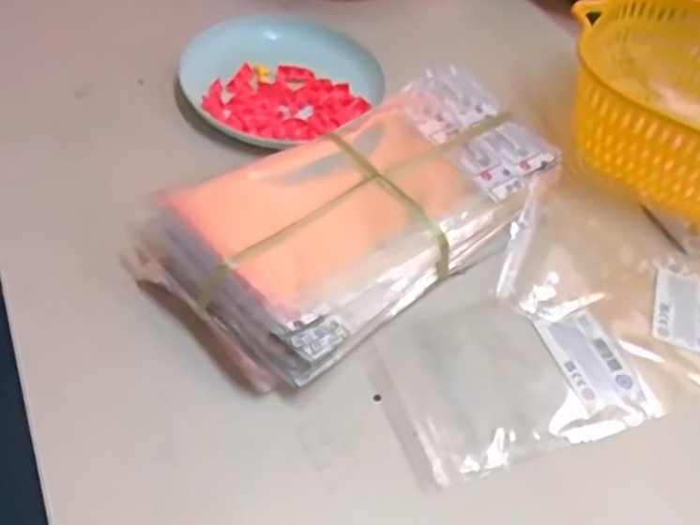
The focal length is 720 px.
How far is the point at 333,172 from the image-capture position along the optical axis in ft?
1.423

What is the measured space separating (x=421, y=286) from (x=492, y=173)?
90 millimetres

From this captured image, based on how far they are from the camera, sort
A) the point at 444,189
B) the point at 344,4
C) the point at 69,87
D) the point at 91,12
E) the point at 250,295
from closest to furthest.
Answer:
the point at 250,295, the point at 444,189, the point at 69,87, the point at 91,12, the point at 344,4

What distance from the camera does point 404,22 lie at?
655mm

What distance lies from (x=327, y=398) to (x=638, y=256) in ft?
0.784

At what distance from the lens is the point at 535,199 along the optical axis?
465 mm

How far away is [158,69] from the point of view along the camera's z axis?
0.524m

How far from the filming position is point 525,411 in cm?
38.6

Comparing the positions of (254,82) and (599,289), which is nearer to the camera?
(599,289)

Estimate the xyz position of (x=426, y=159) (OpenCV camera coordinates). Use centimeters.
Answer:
(4.8, -6.5, 45.3)

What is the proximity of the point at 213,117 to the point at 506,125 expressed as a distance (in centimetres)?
20.3

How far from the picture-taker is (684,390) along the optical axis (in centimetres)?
41.3

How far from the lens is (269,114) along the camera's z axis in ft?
1.642

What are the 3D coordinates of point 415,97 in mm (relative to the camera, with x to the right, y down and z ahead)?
(45, -113, 491)

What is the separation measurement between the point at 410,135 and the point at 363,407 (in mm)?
187

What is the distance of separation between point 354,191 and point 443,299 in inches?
3.29

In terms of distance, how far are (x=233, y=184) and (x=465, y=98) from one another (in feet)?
0.594

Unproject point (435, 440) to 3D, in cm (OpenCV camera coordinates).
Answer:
(4.4, 9.1, 36.8)

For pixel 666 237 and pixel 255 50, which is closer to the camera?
pixel 666 237

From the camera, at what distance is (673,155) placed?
45.6 cm

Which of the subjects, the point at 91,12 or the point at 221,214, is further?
the point at 91,12

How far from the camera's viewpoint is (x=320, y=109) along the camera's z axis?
20.32 inches

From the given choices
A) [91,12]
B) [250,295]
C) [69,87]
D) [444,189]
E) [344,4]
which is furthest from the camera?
[344,4]
